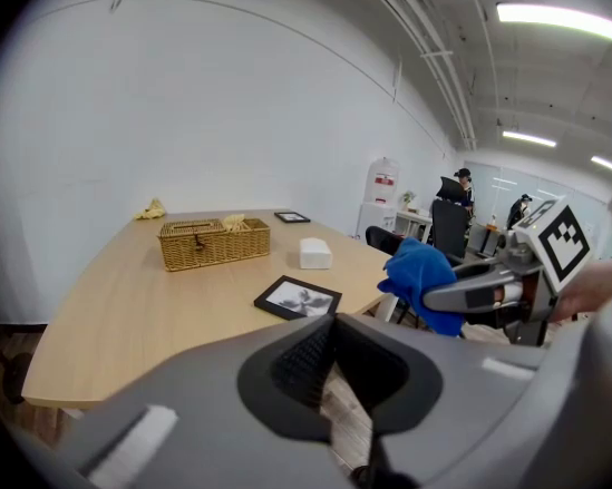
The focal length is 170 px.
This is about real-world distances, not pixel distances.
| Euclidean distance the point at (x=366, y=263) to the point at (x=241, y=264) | 386 millimetres |
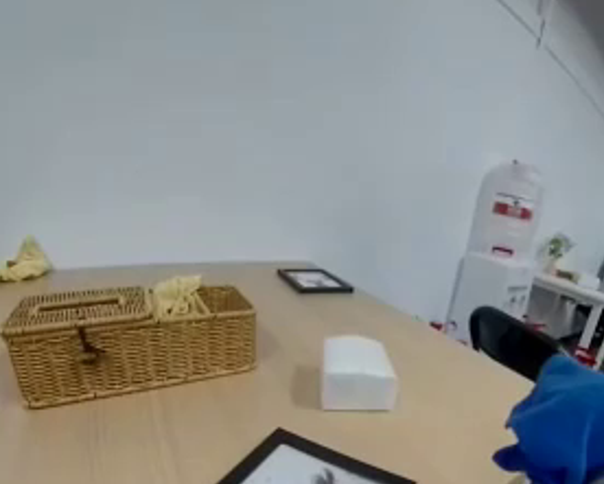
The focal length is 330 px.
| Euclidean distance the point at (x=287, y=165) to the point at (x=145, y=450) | 979 millimetres |
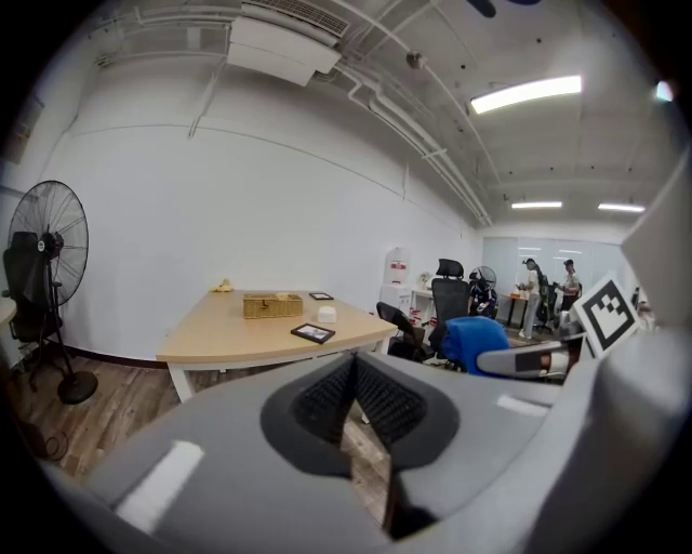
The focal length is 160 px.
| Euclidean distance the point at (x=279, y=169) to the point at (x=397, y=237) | 1695 millimetres |
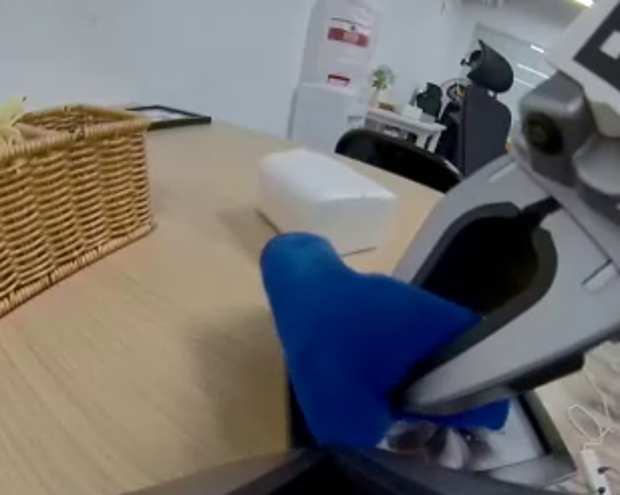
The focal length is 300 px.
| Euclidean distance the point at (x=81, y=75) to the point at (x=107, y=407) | 885 millimetres |
